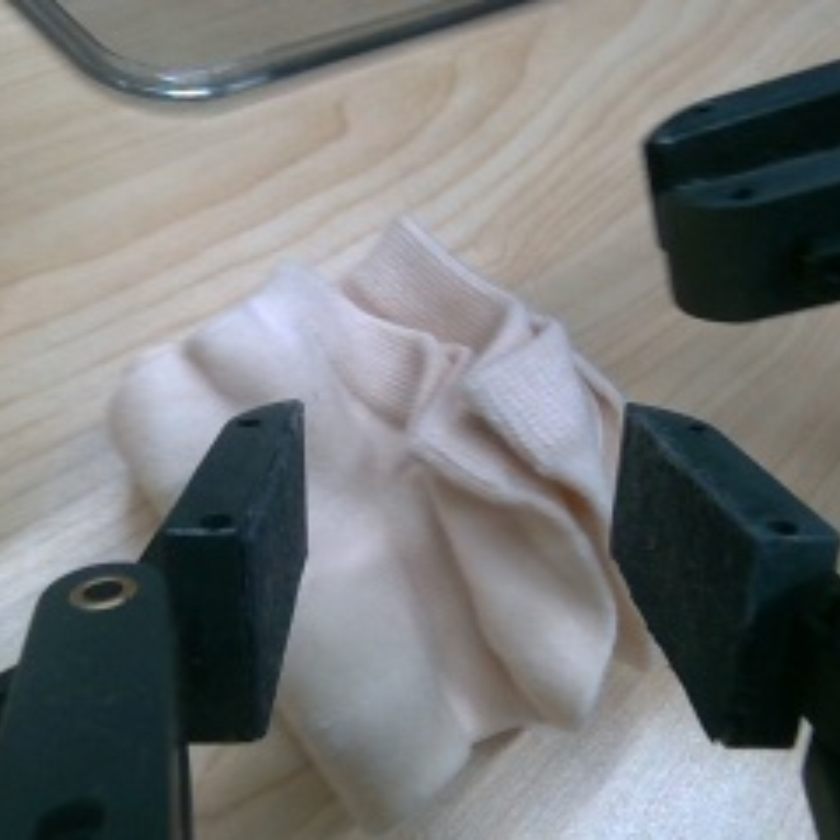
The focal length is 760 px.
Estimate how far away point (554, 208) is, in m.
0.230
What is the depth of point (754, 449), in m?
0.194
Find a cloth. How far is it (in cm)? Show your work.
Position in the image: (418, 526)
Endpoints: (277, 275), (552, 726)
Size in pixels = √((552 - 277)² + (726 - 275)²) = 528 px
Actual size ≈ 8.4 cm
Depth = focal length · actual size / size in pixels = 760 · 8.4 / 528 = 12.1 cm
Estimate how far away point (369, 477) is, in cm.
12.2
